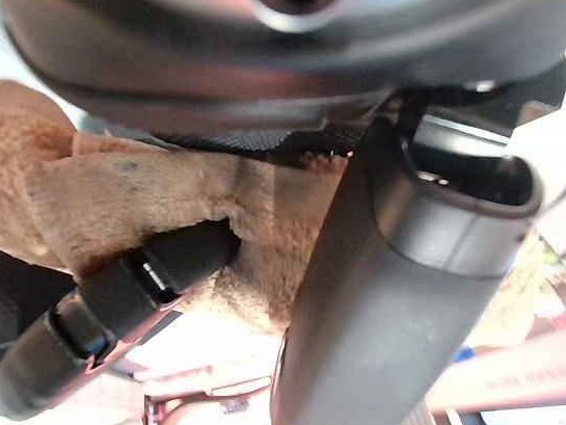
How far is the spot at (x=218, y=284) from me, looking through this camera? 11.1 centimetres
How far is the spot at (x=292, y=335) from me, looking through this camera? 9.4 centimetres
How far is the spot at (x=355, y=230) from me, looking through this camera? 7.0 centimetres
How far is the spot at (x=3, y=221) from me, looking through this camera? 9.9 centimetres
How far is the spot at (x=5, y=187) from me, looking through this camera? 9.7 centimetres
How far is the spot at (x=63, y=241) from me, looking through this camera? 9.8 centimetres
